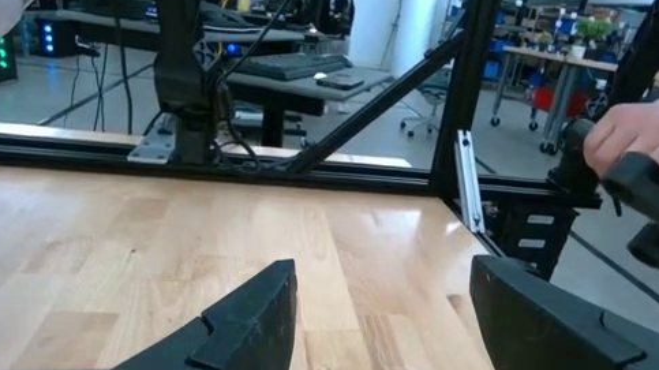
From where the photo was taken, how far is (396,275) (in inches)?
17.23

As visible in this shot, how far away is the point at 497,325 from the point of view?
0.090m

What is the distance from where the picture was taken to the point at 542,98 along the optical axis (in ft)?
14.891

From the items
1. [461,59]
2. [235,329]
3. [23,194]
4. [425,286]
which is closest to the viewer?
[235,329]

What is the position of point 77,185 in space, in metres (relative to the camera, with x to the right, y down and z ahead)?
(-0.301, 0.000, 0.532)

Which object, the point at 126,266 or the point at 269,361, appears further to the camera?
the point at 126,266

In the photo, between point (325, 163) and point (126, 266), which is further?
point (325, 163)

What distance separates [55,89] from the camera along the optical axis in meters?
4.258

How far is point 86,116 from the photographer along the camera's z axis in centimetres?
356.2

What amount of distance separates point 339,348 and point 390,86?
386 millimetres

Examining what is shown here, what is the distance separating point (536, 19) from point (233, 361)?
17.582 ft

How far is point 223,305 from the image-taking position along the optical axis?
3.14 inches

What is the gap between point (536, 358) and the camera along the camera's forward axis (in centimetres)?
7.5

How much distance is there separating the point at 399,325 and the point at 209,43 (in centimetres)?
40.8

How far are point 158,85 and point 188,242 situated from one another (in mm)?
232

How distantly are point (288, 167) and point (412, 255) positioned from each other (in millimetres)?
229

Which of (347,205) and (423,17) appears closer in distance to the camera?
(347,205)

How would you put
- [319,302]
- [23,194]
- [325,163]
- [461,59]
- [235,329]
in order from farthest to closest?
[325,163]
[461,59]
[23,194]
[319,302]
[235,329]

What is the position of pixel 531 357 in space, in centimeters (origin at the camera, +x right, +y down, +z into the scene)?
(3.6, 3.1, 7.7)

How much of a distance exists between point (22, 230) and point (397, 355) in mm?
369

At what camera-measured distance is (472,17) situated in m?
0.568

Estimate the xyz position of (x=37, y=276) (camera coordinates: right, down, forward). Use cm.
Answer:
(-23.9, 7.5, 36.3)

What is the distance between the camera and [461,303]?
402mm
